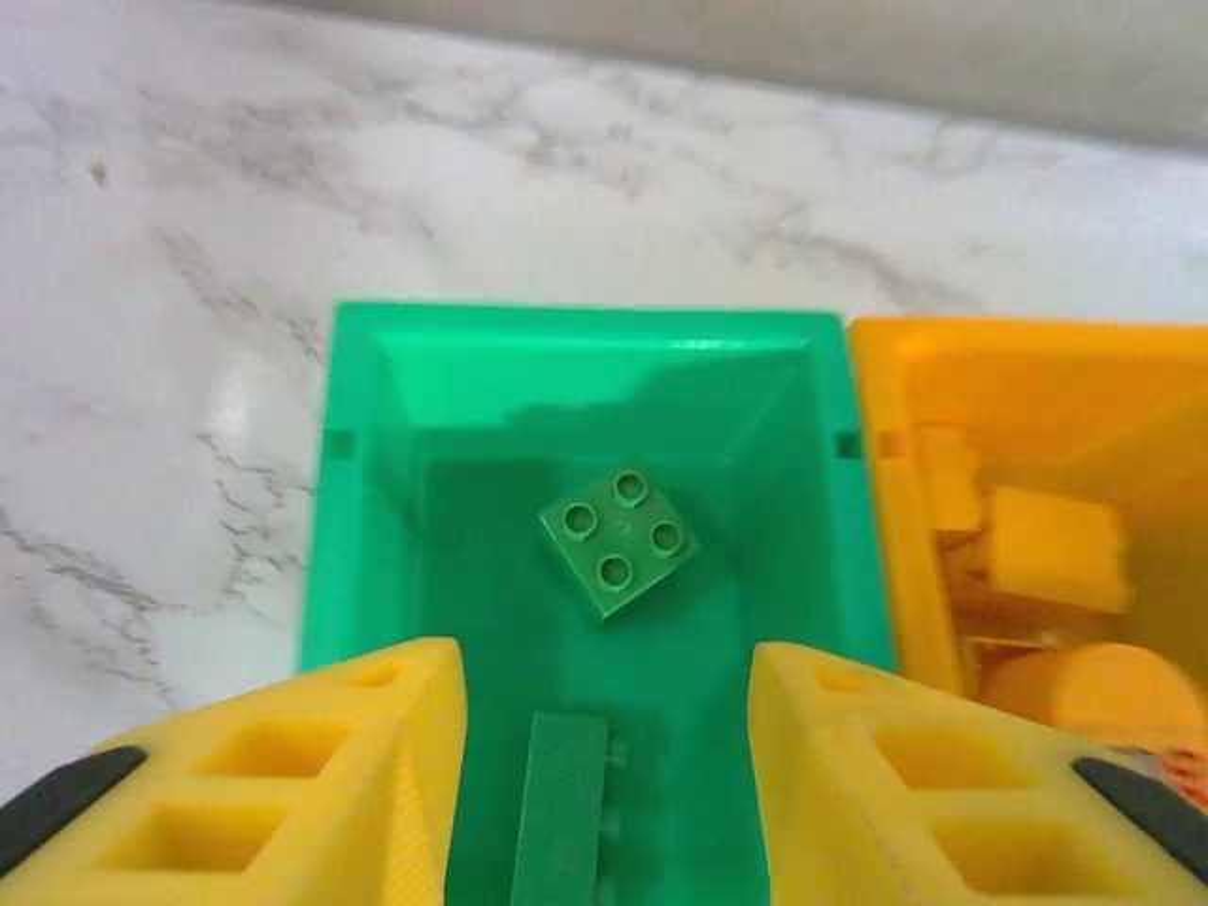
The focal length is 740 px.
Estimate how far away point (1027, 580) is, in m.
0.206
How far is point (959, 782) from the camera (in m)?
0.071
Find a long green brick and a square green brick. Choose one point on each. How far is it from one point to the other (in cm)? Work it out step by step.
Long green brick: pixel (565, 812), depth ≈ 17.5 cm
Square green brick: pixel (620, 536), depth ≈ 19.2 cm
Offset across the image ≈ 6.5 cm
Depth offset = 19.2 - 17.5 = 1.7 cm
Total distance = √(offset across the image² + depth offset²) = √(6.5² + 1.7²) = 6.7 cm
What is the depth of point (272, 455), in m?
0.233
